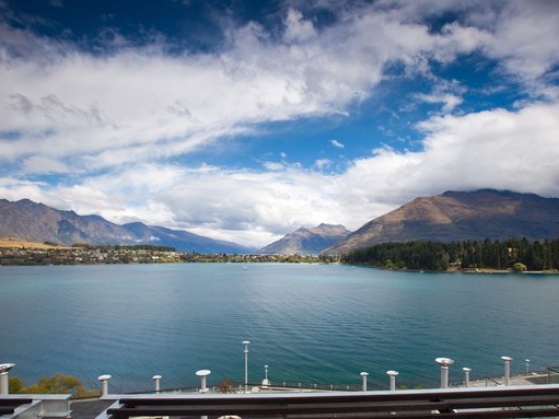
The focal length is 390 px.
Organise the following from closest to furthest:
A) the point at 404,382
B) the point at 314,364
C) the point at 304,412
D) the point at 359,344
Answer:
the point at 304,412
the point at 404,382
the point at 314,364
the point at 359,344

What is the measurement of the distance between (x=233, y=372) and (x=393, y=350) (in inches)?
788

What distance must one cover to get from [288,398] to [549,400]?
11.4 feet

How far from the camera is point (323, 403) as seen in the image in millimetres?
5004

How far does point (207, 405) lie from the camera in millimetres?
5043

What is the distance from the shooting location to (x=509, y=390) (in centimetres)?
498

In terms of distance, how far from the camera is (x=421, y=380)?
3722 cm

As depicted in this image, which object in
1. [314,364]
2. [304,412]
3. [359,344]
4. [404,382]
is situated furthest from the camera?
[359,344]

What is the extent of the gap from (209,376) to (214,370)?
1913mm

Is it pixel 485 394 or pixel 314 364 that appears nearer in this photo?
pixel 485 394

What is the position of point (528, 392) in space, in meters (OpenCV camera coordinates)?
(3.43, 2.53, 5.12)

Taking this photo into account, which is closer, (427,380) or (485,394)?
(485,394)

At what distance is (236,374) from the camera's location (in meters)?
42.0

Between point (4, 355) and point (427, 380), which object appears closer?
point (427, 380)

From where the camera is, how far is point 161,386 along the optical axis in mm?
39345

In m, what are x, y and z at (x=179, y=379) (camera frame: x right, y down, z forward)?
(-10.48, 18.22, 42.24)

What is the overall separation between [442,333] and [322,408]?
60183 mm

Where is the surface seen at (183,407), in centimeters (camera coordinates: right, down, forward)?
(-120, 251, 498)

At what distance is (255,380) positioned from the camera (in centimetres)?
3966

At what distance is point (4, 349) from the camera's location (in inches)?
2233

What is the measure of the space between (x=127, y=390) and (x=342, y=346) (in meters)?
25.7

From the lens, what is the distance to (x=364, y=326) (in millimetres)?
61845

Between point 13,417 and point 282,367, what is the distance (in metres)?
41.6
